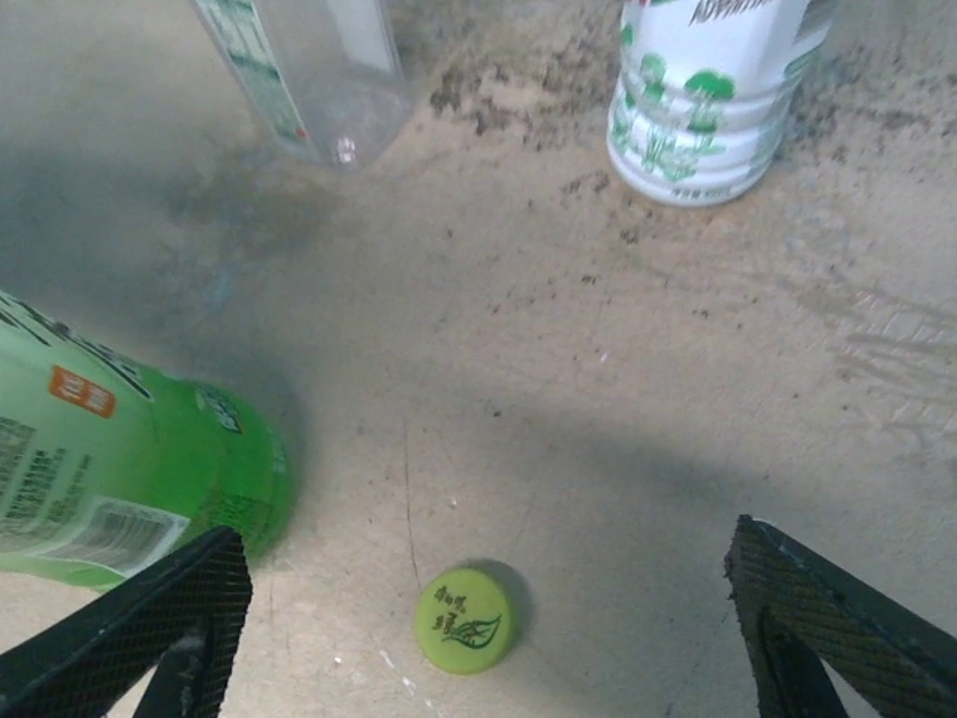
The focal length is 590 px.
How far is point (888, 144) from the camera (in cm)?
24.1
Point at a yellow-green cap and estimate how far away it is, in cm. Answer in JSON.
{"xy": [465, 618], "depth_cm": 17.3}
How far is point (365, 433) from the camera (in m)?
0.21
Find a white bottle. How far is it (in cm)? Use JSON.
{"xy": [719, 90], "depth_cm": 18.2}
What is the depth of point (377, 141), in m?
0.27
